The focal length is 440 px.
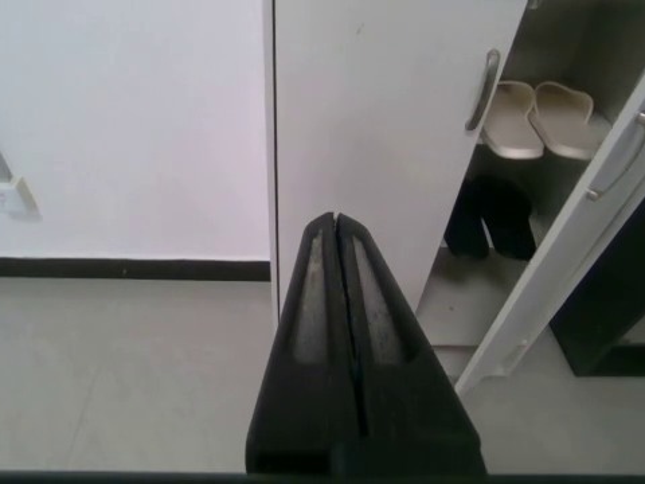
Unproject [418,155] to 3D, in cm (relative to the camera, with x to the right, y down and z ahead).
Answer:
(11.3, -10.3, 53.3)

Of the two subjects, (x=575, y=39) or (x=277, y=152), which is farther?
(x=575, y=39)

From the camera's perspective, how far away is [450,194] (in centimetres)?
58.5

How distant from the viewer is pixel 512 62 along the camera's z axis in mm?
746

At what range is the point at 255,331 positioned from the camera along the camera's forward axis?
0.998 meters

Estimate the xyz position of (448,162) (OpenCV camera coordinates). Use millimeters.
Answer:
(151, -97, 545)

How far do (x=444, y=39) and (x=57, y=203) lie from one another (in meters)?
0.831

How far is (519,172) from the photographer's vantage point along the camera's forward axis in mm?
897

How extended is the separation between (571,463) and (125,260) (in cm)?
102.7

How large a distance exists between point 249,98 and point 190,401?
1.971 feet

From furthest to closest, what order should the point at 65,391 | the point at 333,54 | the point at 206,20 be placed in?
1. the point at 65,391
2. the point at 206,20
3. the point at 333,54

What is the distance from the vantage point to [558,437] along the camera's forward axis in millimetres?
898

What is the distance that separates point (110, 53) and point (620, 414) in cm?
119.1

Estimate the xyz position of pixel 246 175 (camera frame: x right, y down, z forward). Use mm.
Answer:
(-152, -133, 872)

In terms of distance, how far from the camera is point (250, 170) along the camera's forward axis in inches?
33.94

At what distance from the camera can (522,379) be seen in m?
0.976

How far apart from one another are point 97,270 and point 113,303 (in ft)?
0.304

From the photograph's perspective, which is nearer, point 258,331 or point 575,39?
point 575,39

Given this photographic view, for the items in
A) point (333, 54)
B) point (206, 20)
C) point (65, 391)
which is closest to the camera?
point (333, 54)

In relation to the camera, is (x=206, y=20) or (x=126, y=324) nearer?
(x=206, y=20)

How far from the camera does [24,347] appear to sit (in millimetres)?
933

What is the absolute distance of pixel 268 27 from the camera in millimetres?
398

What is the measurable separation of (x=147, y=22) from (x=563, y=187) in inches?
28.46
